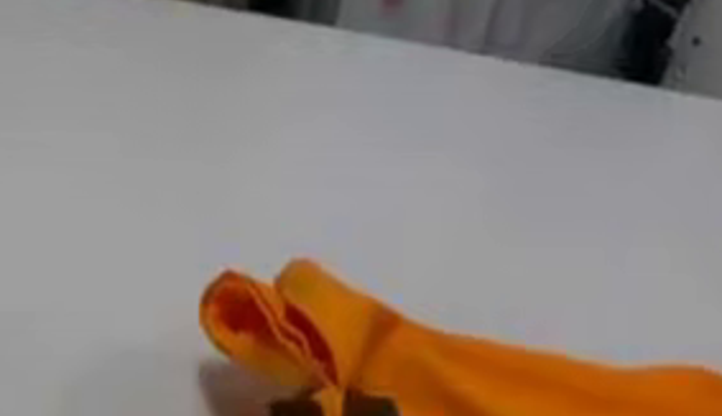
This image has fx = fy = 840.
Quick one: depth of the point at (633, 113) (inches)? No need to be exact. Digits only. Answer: 25
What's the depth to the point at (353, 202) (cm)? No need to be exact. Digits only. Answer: 41
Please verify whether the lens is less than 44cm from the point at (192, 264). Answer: yep
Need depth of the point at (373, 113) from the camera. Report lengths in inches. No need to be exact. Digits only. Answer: 20
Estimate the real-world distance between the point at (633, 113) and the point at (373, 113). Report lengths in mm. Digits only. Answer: 228
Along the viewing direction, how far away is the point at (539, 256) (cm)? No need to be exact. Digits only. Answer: 41
